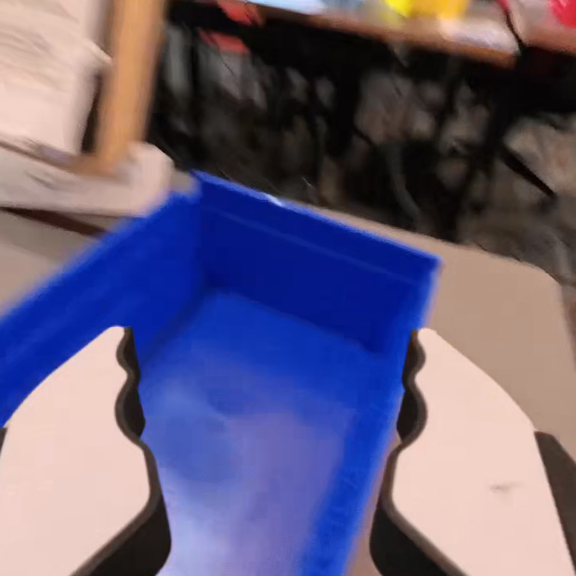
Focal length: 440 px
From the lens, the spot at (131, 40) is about 0.369 metres away.
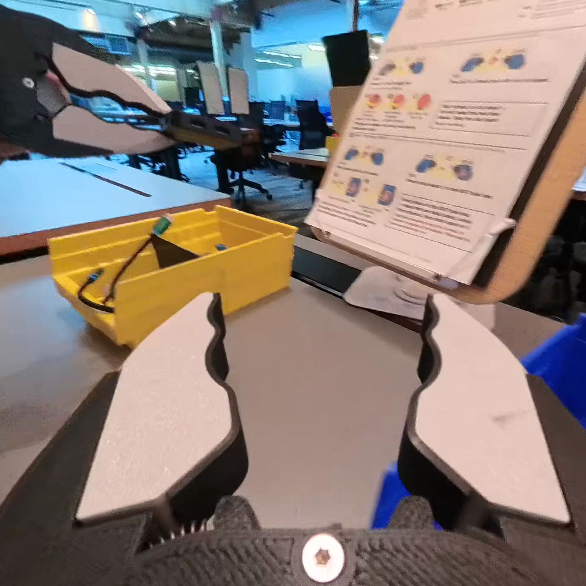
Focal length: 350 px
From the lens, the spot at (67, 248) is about 0.539 metres away.
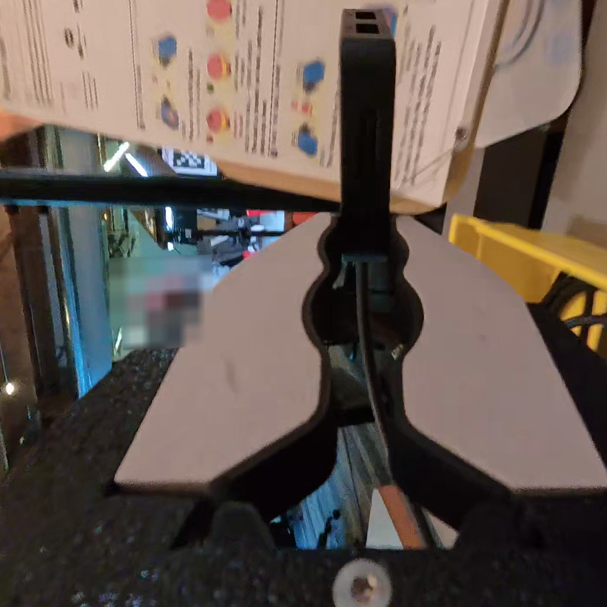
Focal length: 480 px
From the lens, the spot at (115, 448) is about 0.073 metres away.
